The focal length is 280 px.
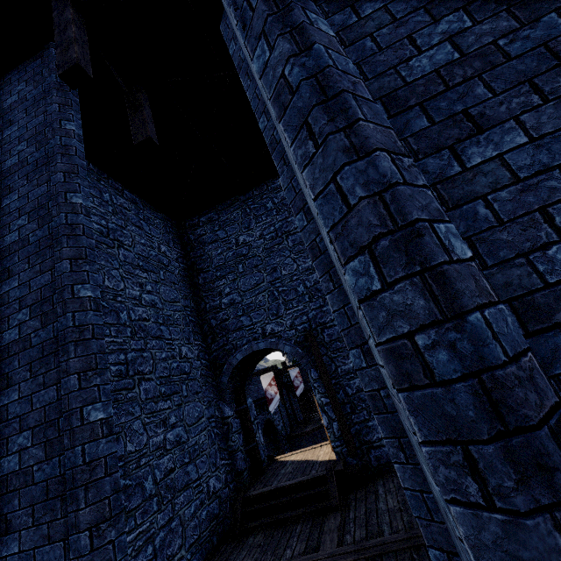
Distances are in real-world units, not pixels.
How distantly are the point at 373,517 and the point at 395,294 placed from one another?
21.2 feet

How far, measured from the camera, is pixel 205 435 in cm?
768

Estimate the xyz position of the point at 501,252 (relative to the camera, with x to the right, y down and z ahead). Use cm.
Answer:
(116, -15, 147)

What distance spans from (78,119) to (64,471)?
5276 mm

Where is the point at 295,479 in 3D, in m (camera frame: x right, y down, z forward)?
(0.39, 5.10, 7.18)

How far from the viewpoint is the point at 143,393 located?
6207mm

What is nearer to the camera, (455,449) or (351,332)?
(455,449)

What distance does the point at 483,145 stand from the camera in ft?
5.36

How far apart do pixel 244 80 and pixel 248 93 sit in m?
0.24

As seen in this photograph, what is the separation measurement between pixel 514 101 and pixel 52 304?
16.0ft

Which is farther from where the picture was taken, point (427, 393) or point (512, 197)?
point (512, 197)

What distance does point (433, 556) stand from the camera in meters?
2.06

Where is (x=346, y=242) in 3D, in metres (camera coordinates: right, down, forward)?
(0.30, -0.17, 1.26)

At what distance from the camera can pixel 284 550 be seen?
17.8ft

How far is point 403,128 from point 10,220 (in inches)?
215

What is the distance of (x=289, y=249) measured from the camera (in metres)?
9.72

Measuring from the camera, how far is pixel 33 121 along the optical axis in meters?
4.75

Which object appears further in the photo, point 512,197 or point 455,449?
point 512,197

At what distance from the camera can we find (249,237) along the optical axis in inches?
405

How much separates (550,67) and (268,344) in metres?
8.32

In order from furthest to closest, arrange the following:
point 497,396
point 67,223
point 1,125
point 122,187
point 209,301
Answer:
point 209,301 > point 122,187 > point 1,125 > point 67,223 > point 497,396

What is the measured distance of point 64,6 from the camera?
4.32 metres

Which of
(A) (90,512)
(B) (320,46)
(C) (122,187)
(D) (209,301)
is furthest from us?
(D) (209,301)
